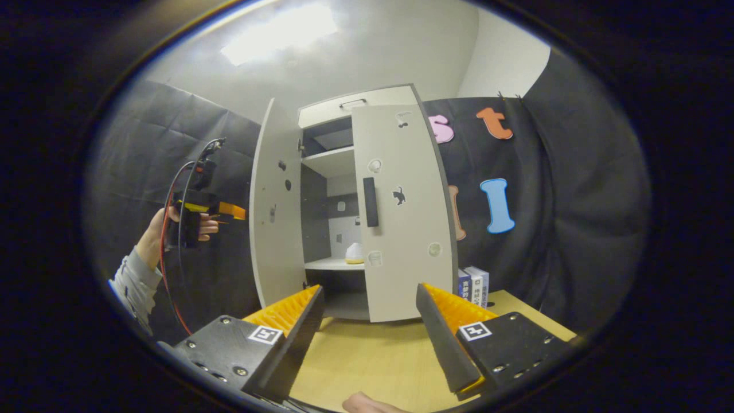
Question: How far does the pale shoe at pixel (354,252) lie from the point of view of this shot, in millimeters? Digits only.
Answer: 610

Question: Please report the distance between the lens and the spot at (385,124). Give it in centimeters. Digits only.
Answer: 56.0

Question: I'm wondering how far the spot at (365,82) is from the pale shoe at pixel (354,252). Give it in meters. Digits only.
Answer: 2.233

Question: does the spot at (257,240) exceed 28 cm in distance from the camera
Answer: yes

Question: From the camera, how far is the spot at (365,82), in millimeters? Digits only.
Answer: 1716

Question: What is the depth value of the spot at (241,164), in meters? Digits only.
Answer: 0.964

